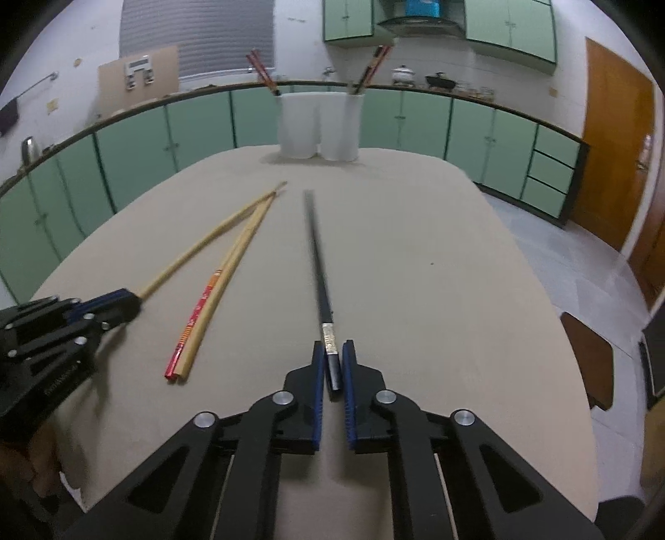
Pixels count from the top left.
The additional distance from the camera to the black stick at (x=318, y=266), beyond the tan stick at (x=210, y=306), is 3.5cm.
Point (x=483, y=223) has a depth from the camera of 25.1cm.
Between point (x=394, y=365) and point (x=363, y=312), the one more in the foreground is point (x=394, y=365).
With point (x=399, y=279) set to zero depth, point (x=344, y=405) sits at -6.7cm.
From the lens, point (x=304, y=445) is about 6.2cm away.
